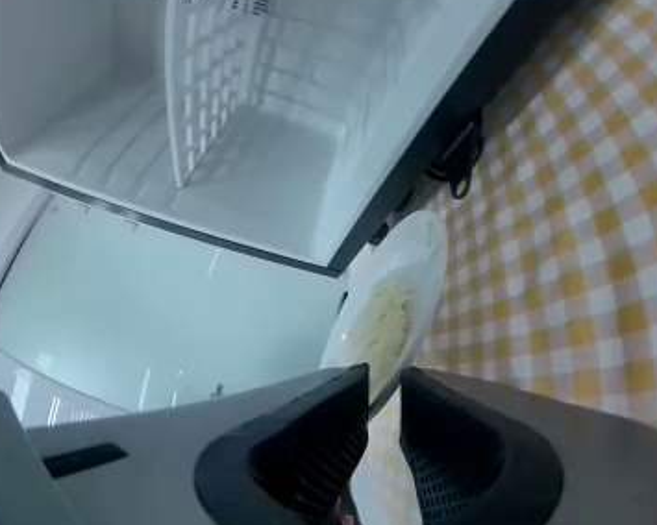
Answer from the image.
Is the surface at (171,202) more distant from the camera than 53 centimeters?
no
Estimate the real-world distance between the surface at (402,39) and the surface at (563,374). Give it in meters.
0.294 meters
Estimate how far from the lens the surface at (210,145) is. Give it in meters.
0.316 meters
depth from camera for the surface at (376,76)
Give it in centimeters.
27.3 centimeters
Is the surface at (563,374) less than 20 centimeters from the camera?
yes
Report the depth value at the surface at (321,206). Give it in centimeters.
32.9 centimeters
